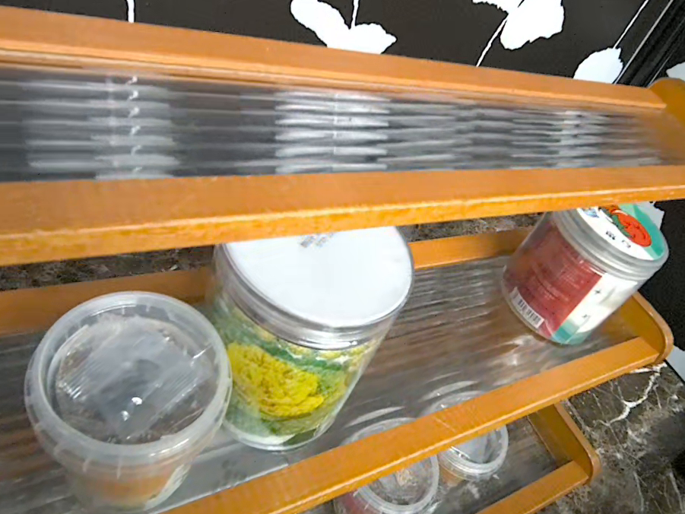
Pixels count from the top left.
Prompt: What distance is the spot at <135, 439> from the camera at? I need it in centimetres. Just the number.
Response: 17.5

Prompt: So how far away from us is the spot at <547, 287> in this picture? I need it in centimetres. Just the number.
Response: 35.9

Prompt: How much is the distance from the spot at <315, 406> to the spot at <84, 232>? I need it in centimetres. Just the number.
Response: 13.2

